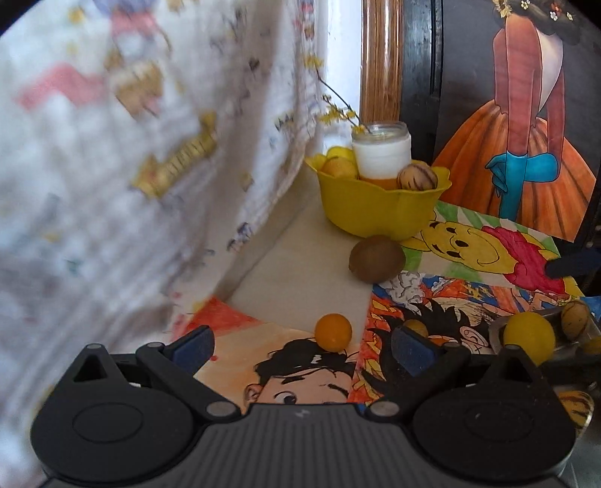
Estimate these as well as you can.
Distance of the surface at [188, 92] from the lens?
It's about 11.4 cm away.

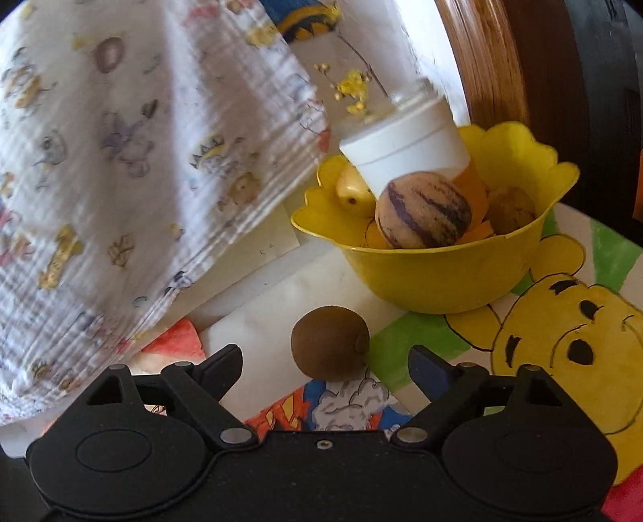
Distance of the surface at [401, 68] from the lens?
It's about 27.7 cm away.

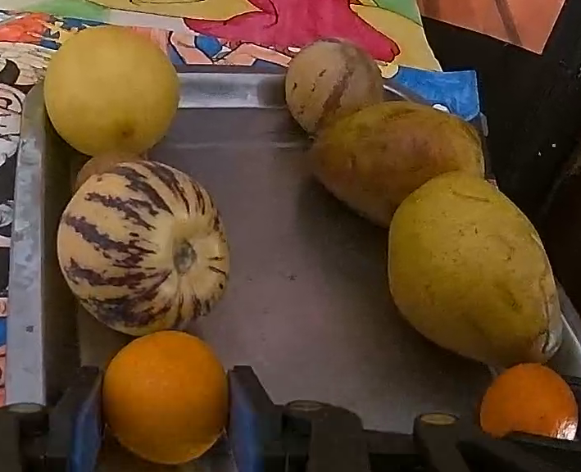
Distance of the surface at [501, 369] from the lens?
It's about 19.1 cm away.

